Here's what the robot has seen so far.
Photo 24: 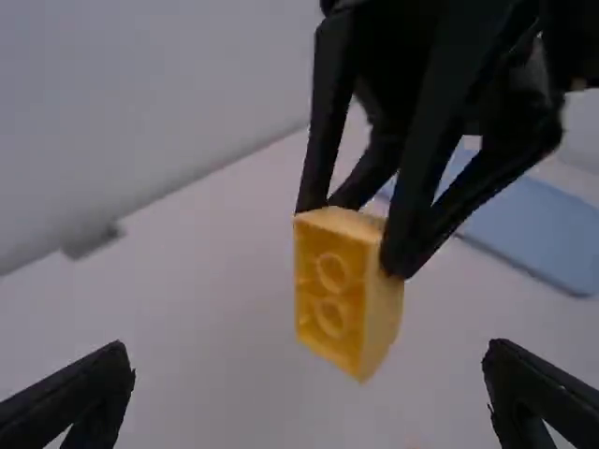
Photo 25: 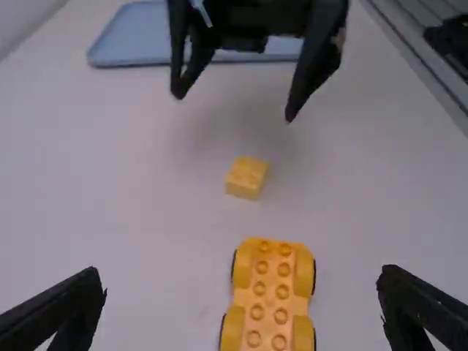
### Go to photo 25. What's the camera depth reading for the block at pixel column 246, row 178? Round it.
Estimated at 27 centimetres.

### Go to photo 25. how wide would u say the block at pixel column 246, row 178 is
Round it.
Around 4 centimetres across.

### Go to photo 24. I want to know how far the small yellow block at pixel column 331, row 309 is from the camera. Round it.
Approximately 11 centimetres.

